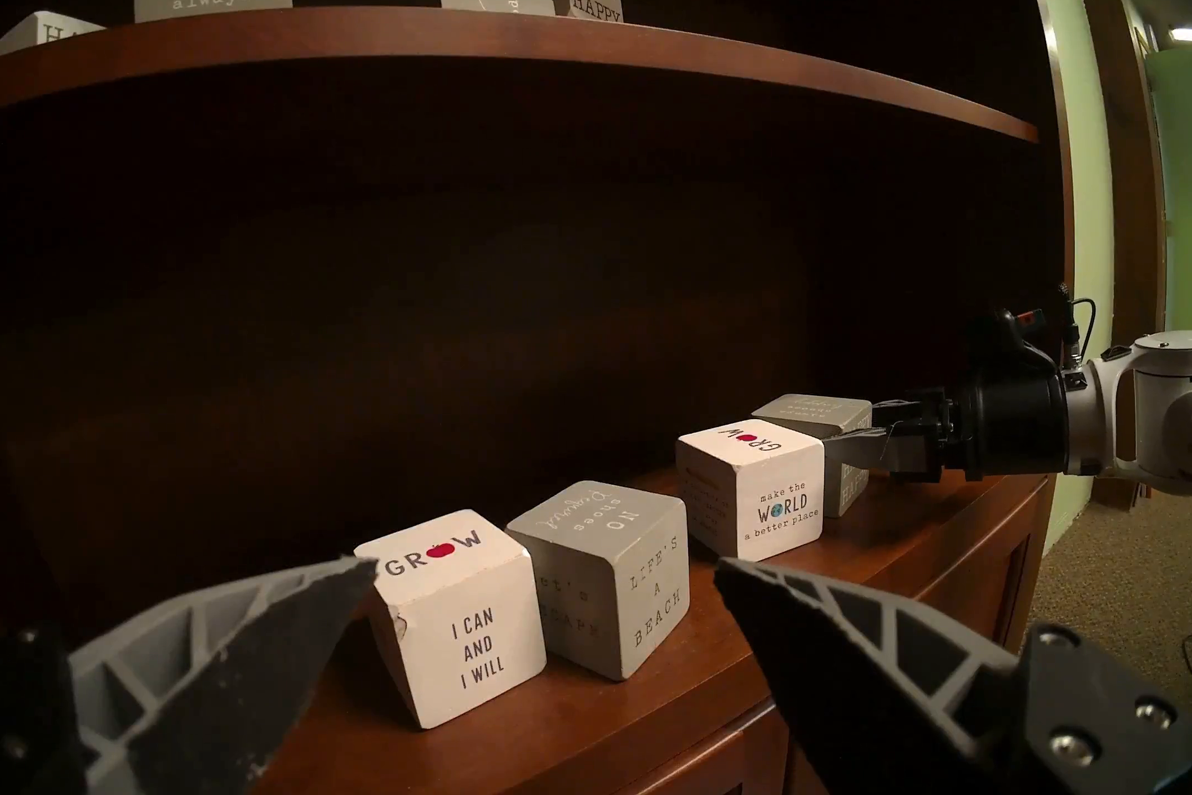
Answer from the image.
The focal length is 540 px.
* **the cube at column 605, row 547 width (real) (m):** 0.090
* **the cube at column 605, row 547 range from camera (m):** 0.268
